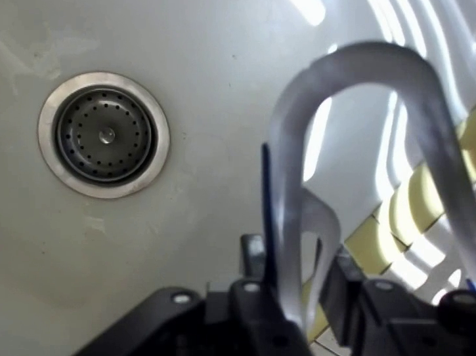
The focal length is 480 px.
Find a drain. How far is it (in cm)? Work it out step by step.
Position in the image: (105, 140)
Edges: (39, 135), (168, 135)
Size in pixels = 168 - 39 = 129 px
Physical size ~ 10.9 cm
Distance = focal length * physical size / size in pixels = 480 * 10.9 / 129 = 40.6 cm
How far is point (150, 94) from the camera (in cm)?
39.7
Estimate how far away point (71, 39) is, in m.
0.376
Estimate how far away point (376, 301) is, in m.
0.121
